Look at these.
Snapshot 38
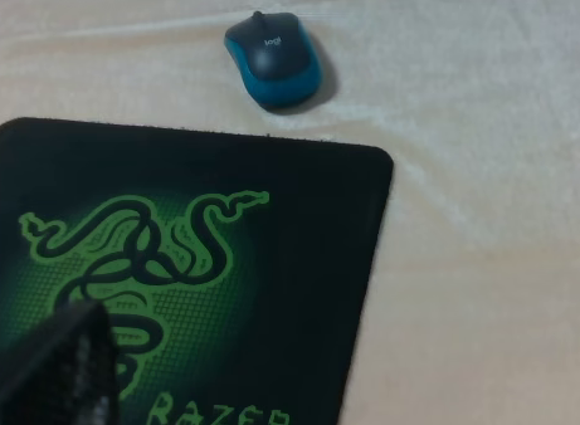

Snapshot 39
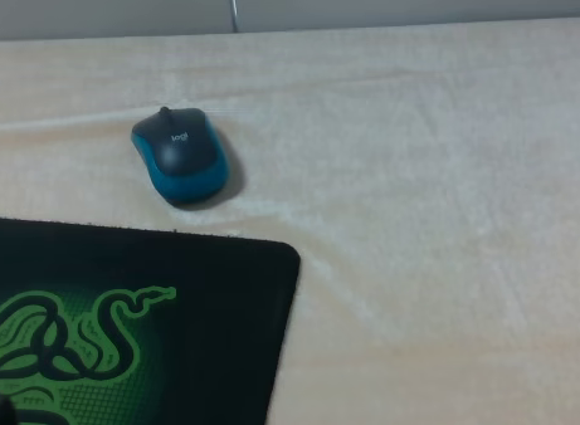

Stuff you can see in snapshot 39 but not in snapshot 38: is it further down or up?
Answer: Up.
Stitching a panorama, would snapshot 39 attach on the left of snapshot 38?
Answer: No.
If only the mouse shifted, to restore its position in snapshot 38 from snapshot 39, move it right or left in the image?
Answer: Right.
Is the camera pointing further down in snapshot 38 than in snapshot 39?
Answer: Yes.
